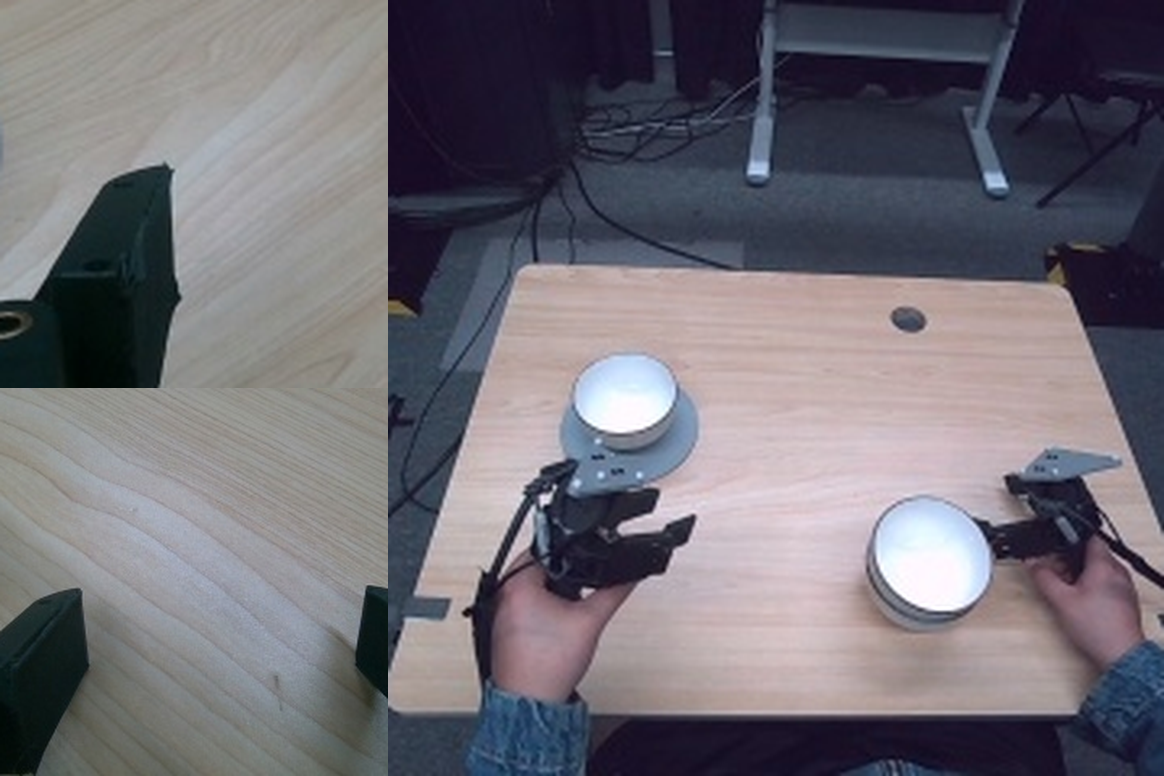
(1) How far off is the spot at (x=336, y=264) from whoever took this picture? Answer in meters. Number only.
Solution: 0.254
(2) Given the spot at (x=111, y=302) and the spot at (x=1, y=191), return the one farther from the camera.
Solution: spot at (x=1, y=191)
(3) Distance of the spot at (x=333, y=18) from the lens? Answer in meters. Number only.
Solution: 0.333
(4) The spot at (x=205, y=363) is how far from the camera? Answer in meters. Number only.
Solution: 0.230
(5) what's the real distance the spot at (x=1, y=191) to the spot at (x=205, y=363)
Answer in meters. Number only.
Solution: 0.110
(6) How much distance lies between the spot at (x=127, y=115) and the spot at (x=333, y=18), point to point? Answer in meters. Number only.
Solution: 0.125
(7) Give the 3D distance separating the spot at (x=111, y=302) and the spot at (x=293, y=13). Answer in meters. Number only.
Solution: 0.283
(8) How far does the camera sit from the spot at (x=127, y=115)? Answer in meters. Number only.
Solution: 0.292
